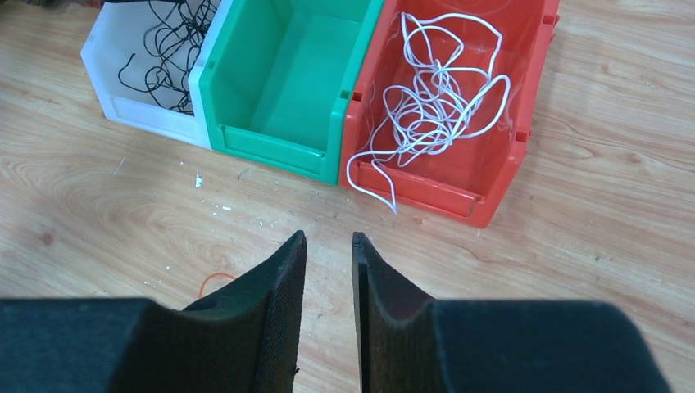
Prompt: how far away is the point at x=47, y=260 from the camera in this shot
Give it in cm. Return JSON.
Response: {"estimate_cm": 35.4}

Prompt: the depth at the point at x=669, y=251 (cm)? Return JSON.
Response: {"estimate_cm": 26.8}

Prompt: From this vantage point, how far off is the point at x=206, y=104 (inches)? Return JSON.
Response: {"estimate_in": 11.2}

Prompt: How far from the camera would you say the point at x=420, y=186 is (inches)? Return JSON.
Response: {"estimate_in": 10.4}

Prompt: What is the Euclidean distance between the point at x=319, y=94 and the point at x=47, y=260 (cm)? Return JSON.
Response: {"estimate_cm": 32.2}

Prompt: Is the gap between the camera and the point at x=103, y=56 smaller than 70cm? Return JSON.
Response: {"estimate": true}

